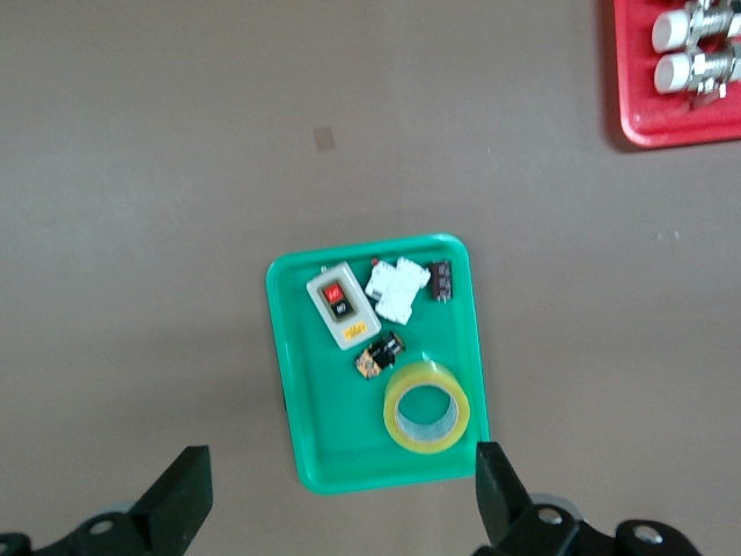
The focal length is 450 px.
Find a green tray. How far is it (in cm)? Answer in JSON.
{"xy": [345, 452], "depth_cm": 63.4}
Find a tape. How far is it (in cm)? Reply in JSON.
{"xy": [435, 437], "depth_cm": 59.1}
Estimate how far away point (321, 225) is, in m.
0.598
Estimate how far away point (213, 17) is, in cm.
56.7
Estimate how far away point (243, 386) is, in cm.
62.5
